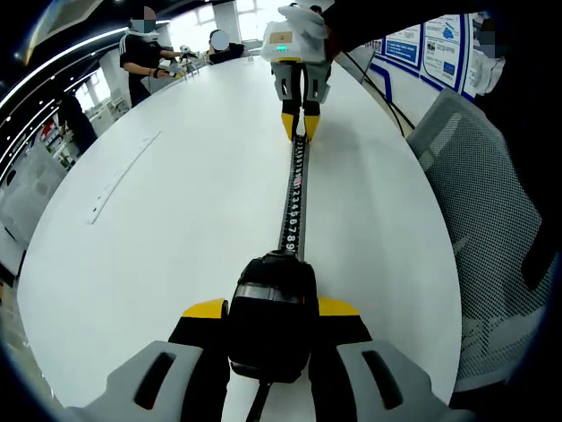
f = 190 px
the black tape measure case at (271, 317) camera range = 7.7 centimetres.
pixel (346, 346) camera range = 6.2 centimetres.
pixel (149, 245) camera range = 19.8 centimetres.
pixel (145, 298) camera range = 15.6 centimetres.
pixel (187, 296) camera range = 16.1 centimetres.
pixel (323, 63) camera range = 18.9 centimetres.
